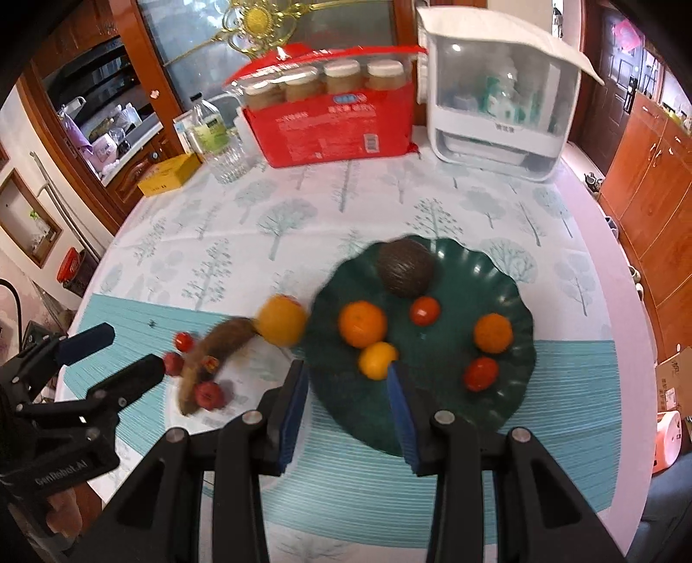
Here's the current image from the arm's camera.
Question: Give me the depth of pixel (210,157).
Answer: It's about 44.4 centimeters away.

Question: Is pixel (424,292) out past 12 centimeters from the camera? Reply YES or NO.
Answer: YES

Question: Length of the straight line joining pixel (363,345) and pixel (424,292)?
Answer: About 8.5 centimeters, straight-line.

Question: How far off is pixel (446,218) from whoever took this picture?
Answer: Depth: 34.9 centimeters.

